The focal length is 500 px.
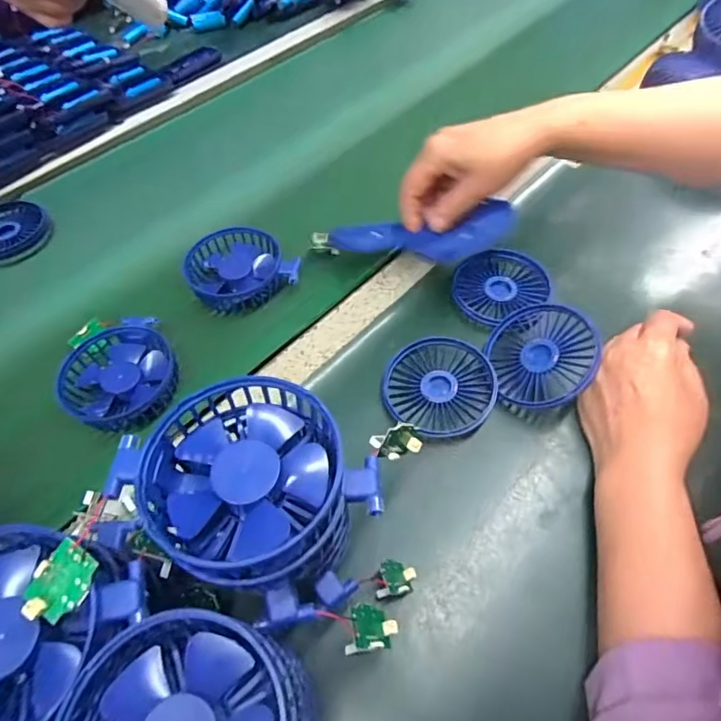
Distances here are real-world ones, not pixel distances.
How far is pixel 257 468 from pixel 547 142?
329 millimetres

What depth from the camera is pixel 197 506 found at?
232 mm

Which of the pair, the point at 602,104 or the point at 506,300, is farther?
the point at 506,300

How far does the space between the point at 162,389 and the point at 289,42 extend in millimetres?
581

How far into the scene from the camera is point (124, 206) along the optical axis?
57.1 cm

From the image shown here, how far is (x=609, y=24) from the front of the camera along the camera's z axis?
80.8cm

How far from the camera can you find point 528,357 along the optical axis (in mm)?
408

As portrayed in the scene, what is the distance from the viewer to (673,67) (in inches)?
22.76

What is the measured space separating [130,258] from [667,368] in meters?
0.501

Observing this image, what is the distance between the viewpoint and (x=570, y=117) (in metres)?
0.376

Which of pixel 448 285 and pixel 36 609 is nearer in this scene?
pixel 36 609

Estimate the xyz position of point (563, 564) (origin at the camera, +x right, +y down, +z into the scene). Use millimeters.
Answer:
(139, 140, 346)

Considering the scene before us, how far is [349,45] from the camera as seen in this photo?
73.7cm

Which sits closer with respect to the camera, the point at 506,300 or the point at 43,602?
the point at 43,602

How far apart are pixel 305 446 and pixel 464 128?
31.4 centimetres

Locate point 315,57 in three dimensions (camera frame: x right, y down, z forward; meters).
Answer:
(-0.063, -0.430, 0.714)

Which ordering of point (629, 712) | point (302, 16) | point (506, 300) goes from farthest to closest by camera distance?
point (302, 16)
point (506, 300)
point (629, 712)

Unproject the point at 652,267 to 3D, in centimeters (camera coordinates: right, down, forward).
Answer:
(28.7, -9.2, 49.5)

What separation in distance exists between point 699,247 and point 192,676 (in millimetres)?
547

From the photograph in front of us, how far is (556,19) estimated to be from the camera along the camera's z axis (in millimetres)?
816

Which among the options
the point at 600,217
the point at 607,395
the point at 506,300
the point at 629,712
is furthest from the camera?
the point at 600,217

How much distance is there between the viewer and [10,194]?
56.3cm

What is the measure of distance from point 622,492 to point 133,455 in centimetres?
30.0
